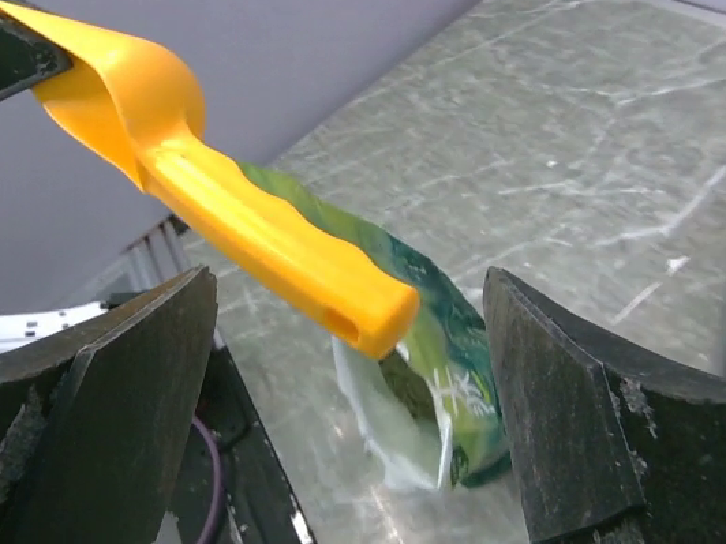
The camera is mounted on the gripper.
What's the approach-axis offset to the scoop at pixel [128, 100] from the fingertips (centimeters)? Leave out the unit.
6.9
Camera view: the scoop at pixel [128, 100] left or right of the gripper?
left
